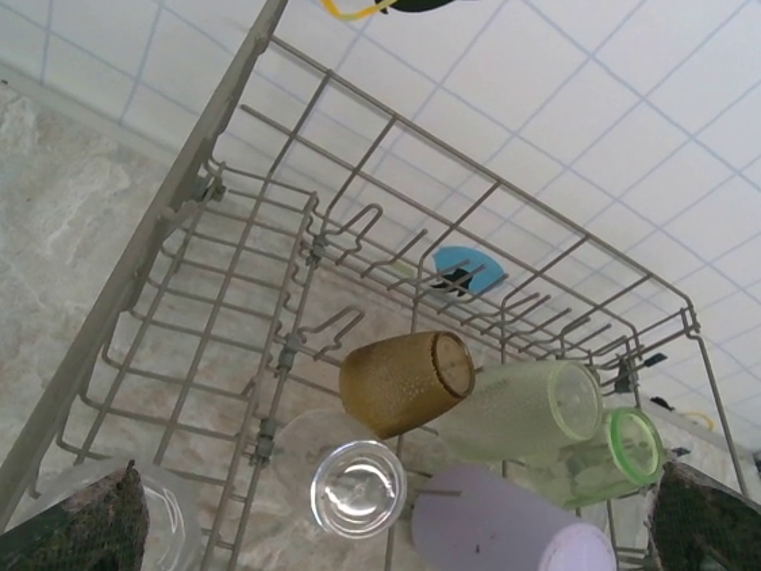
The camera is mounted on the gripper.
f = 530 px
quick one: does the rack at (271, 259) move right or left to get to the amber cup? -> Right.
Would a 20 centimeters advance along the gripper axis leave the fingertips short of the level of the rack at (271, 259)? -> Yes.
